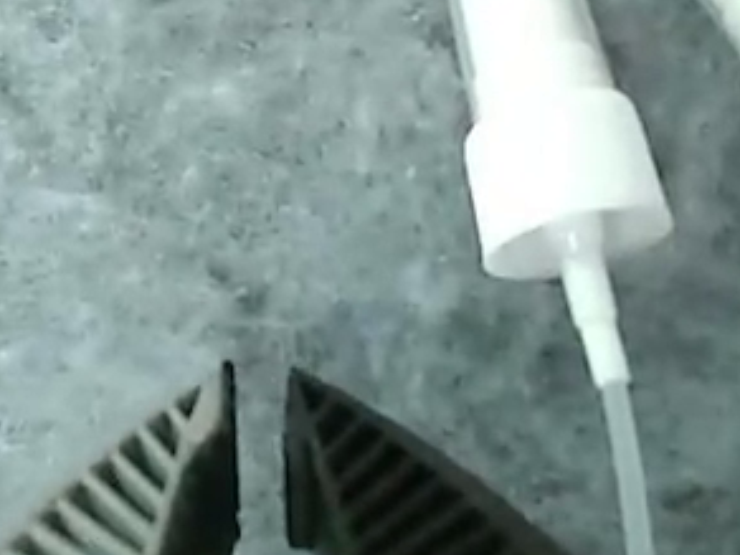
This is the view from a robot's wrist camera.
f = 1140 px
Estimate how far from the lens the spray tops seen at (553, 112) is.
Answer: approx. 0.124 m
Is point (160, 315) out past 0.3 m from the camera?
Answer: no
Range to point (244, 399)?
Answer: approx. 0.141 m
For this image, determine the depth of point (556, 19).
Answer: approx. 0.131 m
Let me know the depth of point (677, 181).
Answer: approx. 0.139 m
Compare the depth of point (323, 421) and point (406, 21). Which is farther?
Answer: point (406, 21)
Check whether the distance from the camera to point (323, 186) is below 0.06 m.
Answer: no
